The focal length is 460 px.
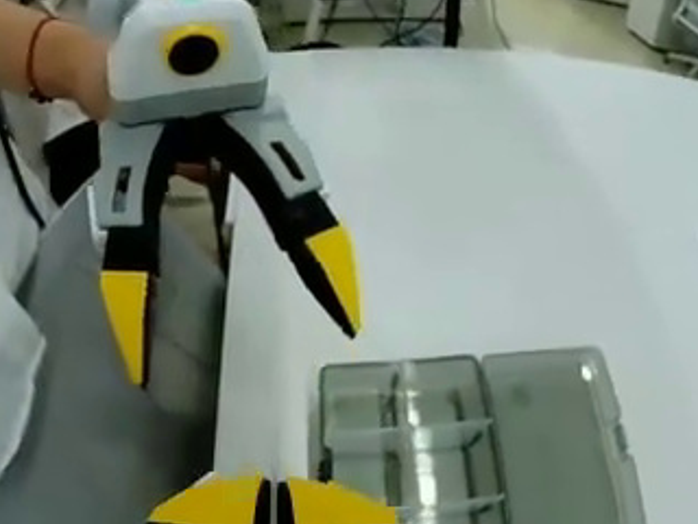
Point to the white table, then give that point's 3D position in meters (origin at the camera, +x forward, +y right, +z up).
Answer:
(535,221), at (0.486, 0.210, 0.045)

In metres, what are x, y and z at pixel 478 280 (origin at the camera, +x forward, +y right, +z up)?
(0.433, 0.126, -0.017)

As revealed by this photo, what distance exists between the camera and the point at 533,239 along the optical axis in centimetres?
46.9

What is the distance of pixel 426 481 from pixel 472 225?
0.886 feet

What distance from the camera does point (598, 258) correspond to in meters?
0.454

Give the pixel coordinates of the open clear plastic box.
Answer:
(480, 461)

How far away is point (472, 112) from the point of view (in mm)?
630

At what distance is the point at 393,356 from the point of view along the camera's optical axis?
0.378m

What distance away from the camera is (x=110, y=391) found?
0.927ft

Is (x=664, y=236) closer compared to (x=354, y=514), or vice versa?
(x=354, y=514)

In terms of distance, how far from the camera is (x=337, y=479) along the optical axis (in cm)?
30.8

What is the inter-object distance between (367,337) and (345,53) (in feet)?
1.861

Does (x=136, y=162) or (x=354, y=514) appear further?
(x=136, y=162)

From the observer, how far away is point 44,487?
200mm

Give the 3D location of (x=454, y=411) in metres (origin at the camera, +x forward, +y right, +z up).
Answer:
(0.344, 0.086, -0.116)

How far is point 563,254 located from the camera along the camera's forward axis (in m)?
0.457

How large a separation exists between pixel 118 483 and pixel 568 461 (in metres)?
0.320

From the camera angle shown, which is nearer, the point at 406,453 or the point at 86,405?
the point at 86,405

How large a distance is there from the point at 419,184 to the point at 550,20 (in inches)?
137.57
